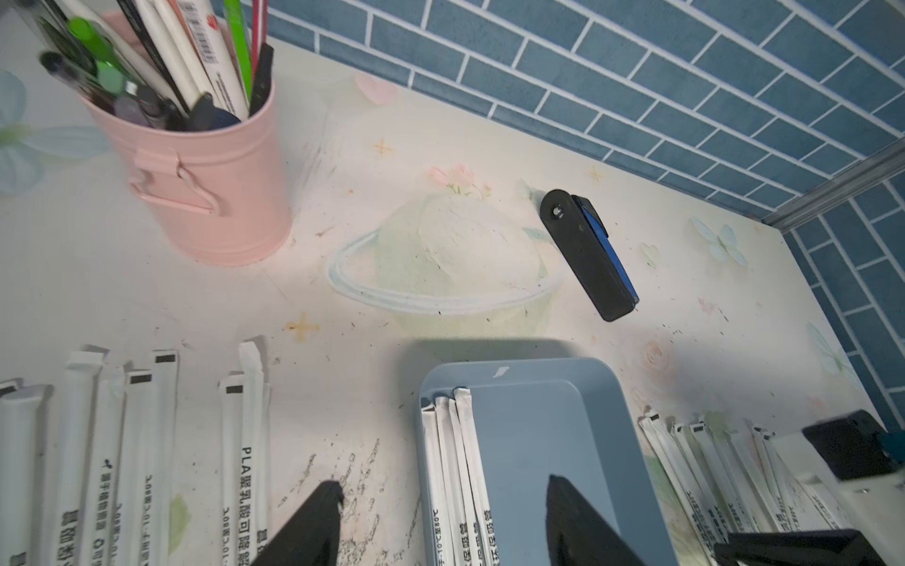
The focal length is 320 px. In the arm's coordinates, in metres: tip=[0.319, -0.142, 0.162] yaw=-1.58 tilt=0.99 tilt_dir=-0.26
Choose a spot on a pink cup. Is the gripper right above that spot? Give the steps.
Pink cup: pixel (209, 181)
Going straight down, the gripper lands at: (365, 480)
Gap right in the image ≈ -0.116 m
Gap up in the image ≈ 0.144 m
Image right, in the arm's axes = (cos(yaw), sin(yaw)) = (cos(-1.58), sin(-1.58)) = (-0.009, -1.000)
Image up, in the arm's axes = (-sin(yaw), cos(yaw)) = (1.000, -0.009)
Move = gap right × image right + gap up × image up = -0.116 × (-0.009, -1.000) + 0.144 × (1.000, -0.009) = (0.145, 0.115) m
Target = tip + move = (0.319, -0.142) + (0.145, 0.115) = (0.464, -0.027) m
Length of the move = √(0.145² + 0.115²) = 0.185 m
Lined up (within 0.02 m)? 0.185 ≥ 0.02, so no
